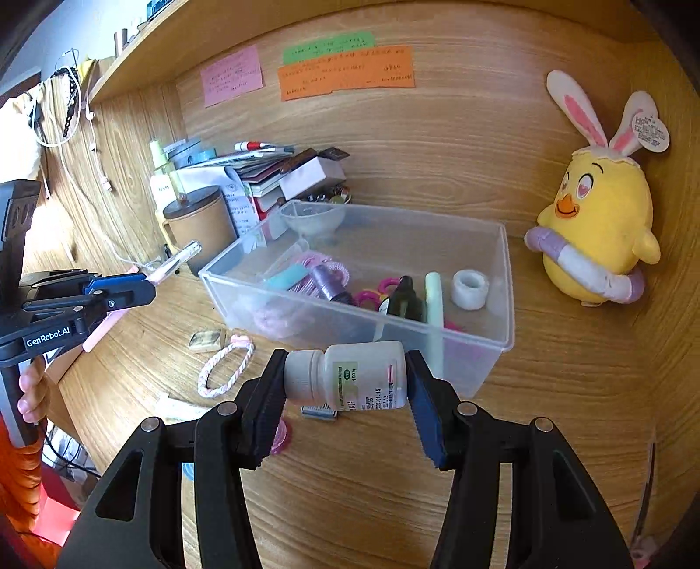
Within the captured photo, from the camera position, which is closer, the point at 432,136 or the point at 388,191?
the point at 432,136

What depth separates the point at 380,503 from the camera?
133 millimetres

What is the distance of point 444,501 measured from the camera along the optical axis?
0.413 feet

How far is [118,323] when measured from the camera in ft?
1.009

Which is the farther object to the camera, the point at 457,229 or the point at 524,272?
the point at 524,272

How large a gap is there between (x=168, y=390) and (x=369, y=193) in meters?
0.377

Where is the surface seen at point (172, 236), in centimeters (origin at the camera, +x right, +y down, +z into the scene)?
(-27.7, -8.8, 36.5)

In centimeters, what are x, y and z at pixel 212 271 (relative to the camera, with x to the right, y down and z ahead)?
(-12.5, -1.8, 23.5)

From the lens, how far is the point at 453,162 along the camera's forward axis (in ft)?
1.048

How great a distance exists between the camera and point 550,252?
8.02 inches

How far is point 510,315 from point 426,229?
0.153m

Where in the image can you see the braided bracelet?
[225, 370]

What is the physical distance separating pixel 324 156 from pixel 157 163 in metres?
0.256

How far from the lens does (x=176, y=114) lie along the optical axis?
0.392 metres

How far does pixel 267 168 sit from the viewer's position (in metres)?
0.349

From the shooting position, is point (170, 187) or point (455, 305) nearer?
point (455, 305)

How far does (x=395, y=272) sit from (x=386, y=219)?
0.063 m

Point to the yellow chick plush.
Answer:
(600, 228)

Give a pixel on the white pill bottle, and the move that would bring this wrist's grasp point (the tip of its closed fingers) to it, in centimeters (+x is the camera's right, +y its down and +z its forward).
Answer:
[345,377], offset (-0.1, -0.4, -3.1)

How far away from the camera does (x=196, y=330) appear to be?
0.920ft
